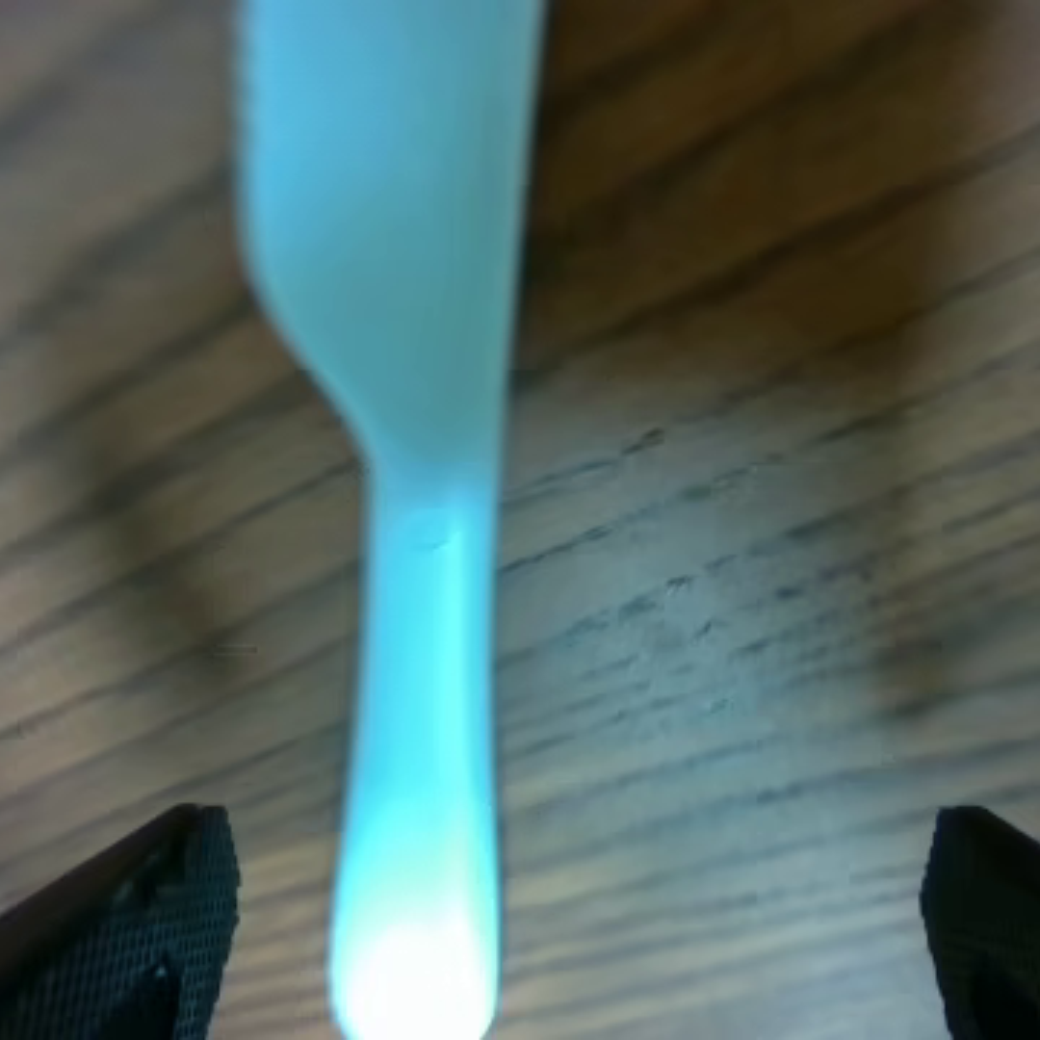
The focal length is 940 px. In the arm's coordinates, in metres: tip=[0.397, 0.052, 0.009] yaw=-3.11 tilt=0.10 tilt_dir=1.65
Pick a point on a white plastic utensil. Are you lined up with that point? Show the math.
White plastic utensil: at (382, 82)
Going straight down, the gripper lands at: (562, 743)
Offset right in the picture ≈ -0.014 m
Offset up in the picture ≈ 0.070 m
Picture right, in the arm's axes = (cos(yaw), sin(yaw)) = (cos(-3.11), sin(-3.11)) = (-1.000, -0.032)
Picture up, in the arm's axes = (-sin(yaw), cos(yaw)) = (0.032, -1.000)
Move = offset right · picture right + offset up · picture up = -0.014 · (-1.000, -0.032) + 0.070 · (0.032, -1.000) = (0.016, -0.070) m
New position = tip + move = (0.397, 0.052) + (0.016, -0.070) = (0.413, -0.018) m
Distance to move = √(0.016² + (-0.070)²) = 0.072 m
Lined up (within 0.02 m)? 0.072 ≥ 0.02, so no
